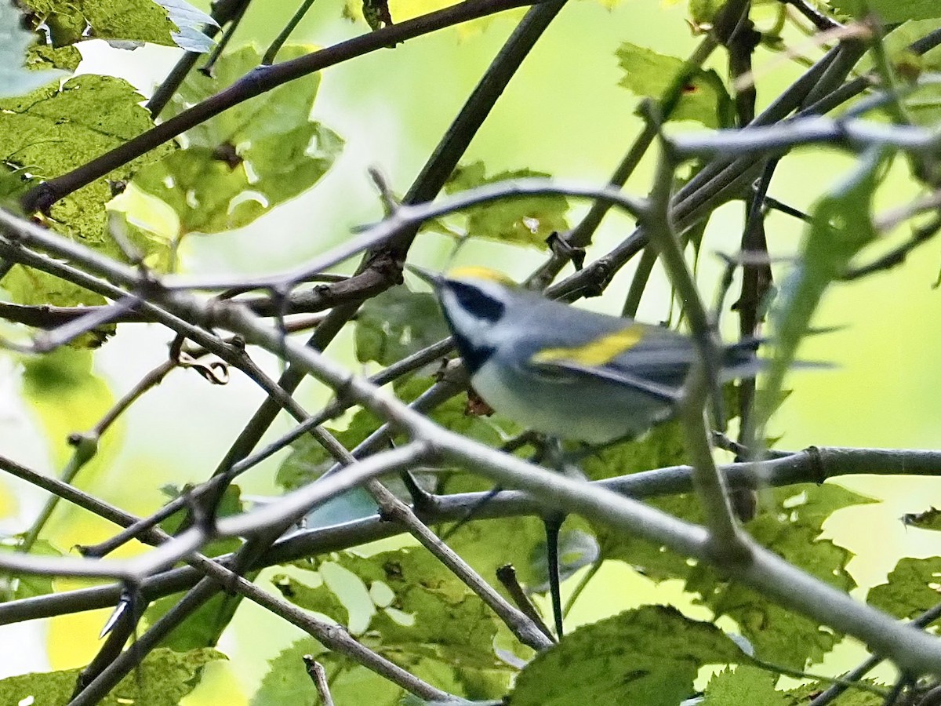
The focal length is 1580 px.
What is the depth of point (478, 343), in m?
0.438
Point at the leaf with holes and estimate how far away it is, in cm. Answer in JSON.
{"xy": [243, 150], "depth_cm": 55.3}
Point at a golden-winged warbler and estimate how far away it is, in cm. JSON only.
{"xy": [569, 358], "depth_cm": 41.9}
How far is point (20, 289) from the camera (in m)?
0.548
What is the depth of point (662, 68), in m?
0.543
